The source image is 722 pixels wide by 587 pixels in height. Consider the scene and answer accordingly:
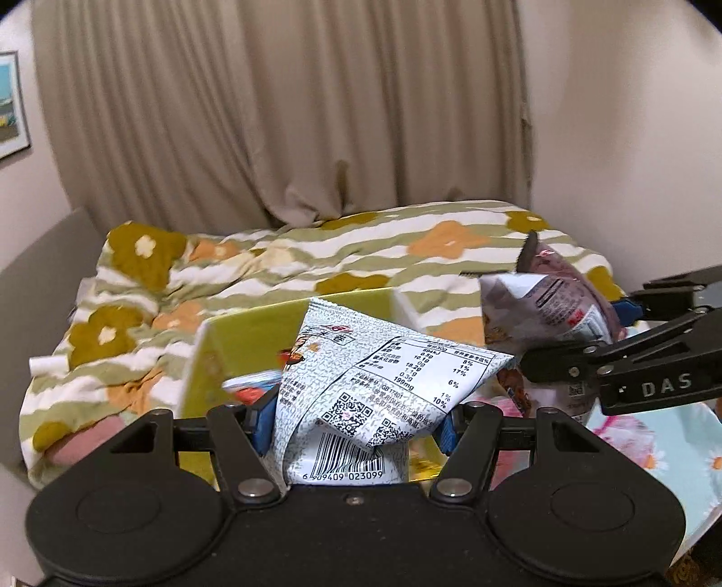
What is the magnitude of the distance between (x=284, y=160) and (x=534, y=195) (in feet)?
3.697

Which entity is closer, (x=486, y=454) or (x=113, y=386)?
(x=486, y=454)

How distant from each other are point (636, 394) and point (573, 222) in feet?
4.430

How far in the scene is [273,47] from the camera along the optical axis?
0.922m

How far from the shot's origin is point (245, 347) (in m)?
0.406

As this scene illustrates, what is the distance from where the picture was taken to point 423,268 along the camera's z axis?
937 mm

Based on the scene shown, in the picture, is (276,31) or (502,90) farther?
(502,90)

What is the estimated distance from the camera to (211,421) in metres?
0.091

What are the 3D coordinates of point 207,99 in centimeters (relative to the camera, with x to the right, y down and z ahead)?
(-56.5, -82.5, 101.0)

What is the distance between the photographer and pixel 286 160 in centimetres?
120.3

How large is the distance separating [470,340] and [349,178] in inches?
33.29

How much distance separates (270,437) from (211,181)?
1413mm

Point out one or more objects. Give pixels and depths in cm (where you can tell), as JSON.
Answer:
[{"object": "plain cream wall", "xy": [631, 135]}, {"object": "rumpled duvet", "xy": [279, 266], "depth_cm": 105.3}]

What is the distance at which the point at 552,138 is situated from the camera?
108.3 cm

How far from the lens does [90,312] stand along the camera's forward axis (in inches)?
33.84

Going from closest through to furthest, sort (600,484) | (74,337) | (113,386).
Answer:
(600,484) < (113,386) < (74,337)

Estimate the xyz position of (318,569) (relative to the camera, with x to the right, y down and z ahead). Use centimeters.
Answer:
(-0.6, 3.9, 4.0)

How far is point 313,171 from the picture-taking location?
4.099ft
